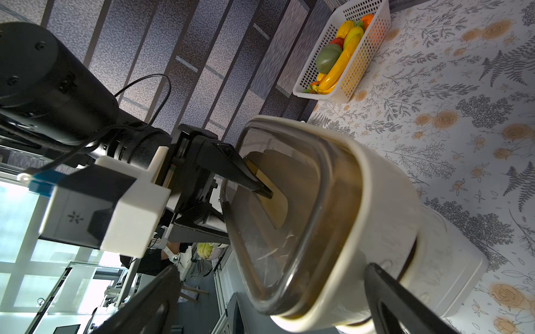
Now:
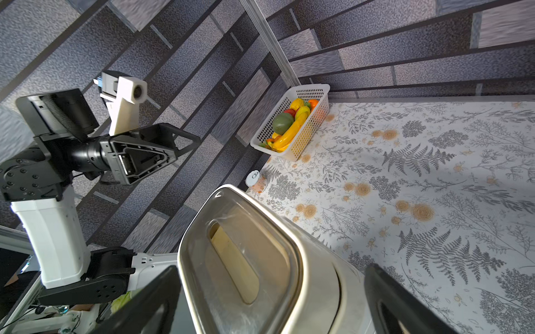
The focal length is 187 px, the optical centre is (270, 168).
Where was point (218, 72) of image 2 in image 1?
[247, 13]
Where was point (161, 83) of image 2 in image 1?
[193, 43]
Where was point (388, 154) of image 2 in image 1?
[491, 60]
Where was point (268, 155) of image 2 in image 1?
[315, 102]
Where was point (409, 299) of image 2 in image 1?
on the gripper
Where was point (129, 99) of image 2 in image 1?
moved
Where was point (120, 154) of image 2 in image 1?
moved
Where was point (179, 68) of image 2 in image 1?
[206, 21]
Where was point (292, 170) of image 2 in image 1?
[344, 113]
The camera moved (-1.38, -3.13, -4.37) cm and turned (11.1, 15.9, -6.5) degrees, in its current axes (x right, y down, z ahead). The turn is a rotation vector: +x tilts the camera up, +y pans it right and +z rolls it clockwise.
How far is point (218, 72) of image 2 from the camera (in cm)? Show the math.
Match in image 1: (247, 13)
Lens distortion: small, but non-square pixels can throw off triangulation
Depth by eye ≈ 72.2 cm
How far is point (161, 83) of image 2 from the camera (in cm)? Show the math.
Match in image 1: (193, 43)
Lens distortion: small, but non-square pixels can throw off triangulation
Depth by eye ≈ 62.1 cm
